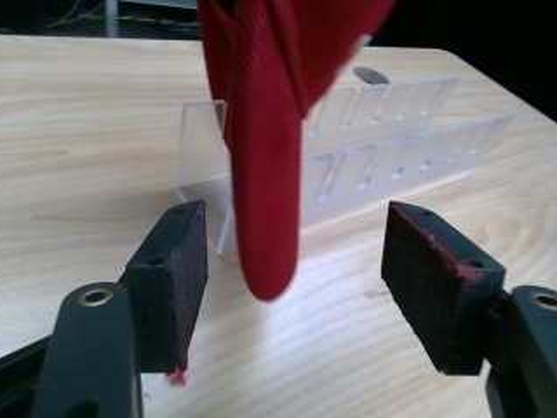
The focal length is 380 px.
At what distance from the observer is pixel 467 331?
7.8 cm

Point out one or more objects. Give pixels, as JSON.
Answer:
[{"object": "clear rack", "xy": [378, 143]}]

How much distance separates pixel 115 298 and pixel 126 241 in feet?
0.691

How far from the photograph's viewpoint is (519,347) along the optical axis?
6.4 cm

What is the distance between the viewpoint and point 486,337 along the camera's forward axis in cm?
7.7

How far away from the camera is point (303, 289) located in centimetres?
27.3

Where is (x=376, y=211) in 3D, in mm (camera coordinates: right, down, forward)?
(91, 3, 355)

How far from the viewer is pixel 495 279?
0.074 m

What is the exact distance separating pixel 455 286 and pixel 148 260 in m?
0.061

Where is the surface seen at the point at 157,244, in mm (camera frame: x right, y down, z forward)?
(-26, 8, 79)

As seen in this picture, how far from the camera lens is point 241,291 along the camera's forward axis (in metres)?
0.256

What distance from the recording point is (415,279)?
9.2cm

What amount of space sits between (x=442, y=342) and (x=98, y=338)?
0.067 metres

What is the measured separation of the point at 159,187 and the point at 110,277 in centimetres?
9.4

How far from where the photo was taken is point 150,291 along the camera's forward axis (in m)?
0.072
